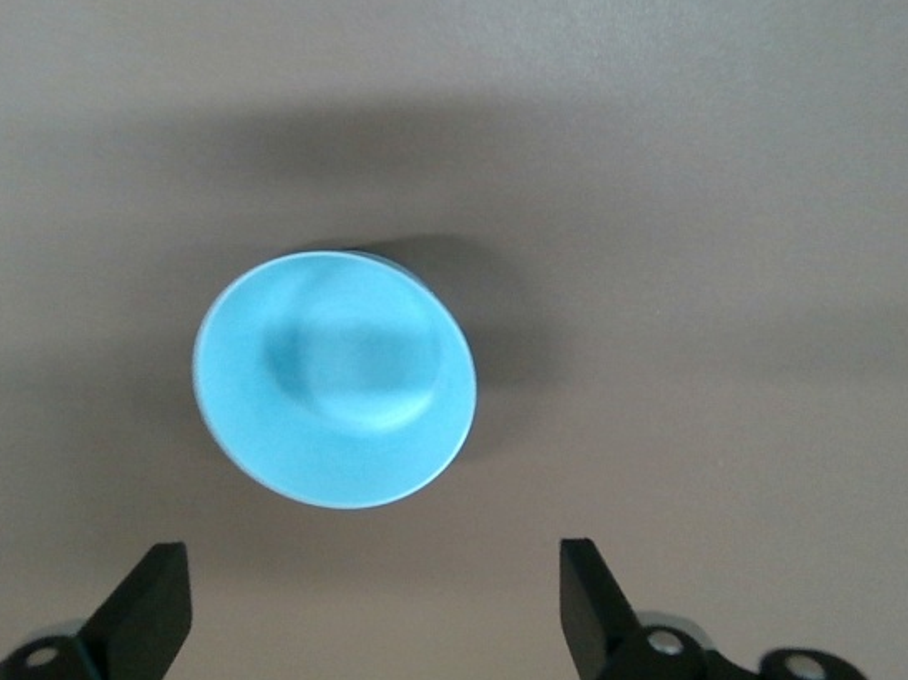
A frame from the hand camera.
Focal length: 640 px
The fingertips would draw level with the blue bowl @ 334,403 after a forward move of 15 centimetres.
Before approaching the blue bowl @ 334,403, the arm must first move 3 centimetres to the left and 0 centimetres up.
